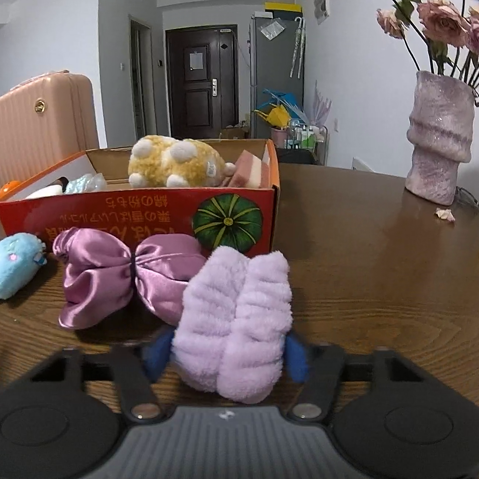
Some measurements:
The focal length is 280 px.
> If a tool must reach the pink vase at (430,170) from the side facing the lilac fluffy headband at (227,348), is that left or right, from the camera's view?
left
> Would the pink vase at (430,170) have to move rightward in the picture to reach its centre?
no
